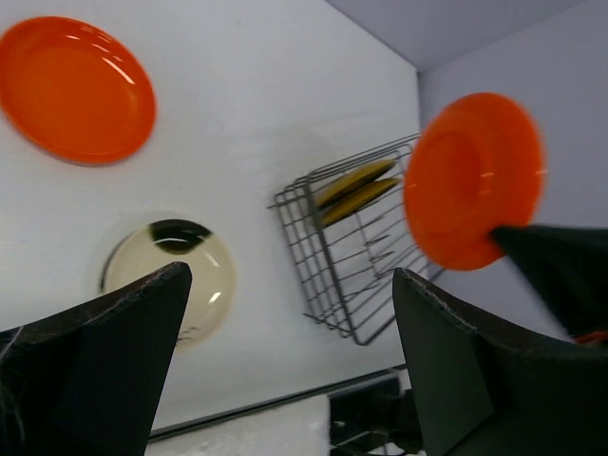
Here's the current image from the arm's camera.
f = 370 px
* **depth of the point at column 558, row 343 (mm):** 75
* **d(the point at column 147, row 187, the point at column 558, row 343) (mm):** 435
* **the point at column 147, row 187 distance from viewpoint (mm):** 435
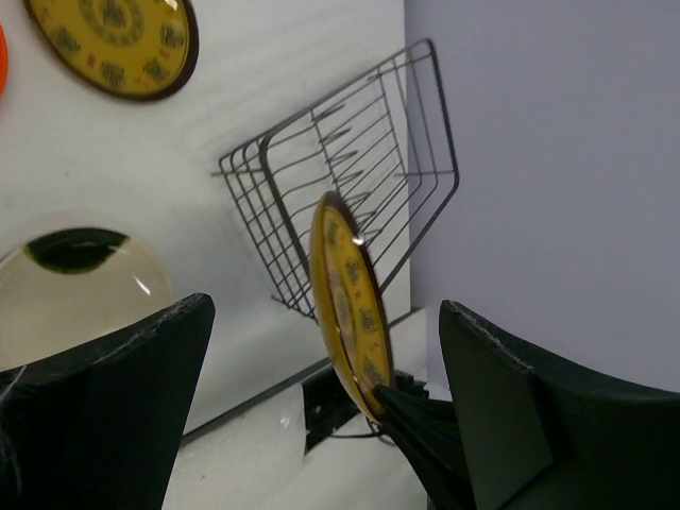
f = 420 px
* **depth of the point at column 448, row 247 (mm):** 841
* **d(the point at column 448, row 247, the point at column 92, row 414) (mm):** 808
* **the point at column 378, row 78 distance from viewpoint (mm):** 710
